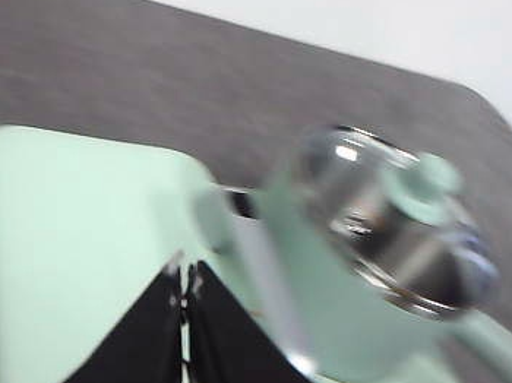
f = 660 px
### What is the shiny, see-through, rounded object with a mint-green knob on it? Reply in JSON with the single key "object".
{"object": "pot lid"}

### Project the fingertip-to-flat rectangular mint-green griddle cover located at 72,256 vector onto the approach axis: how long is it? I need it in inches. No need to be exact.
8 inches

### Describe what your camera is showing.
A blurry view past dark gripper fingers shows mint-green toy-like kitchenware, including a flat rounded-corner panel and a pot with a shiny lid, against a dark grey-brown surface.

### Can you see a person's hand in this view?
No, there is no person's hand in view.

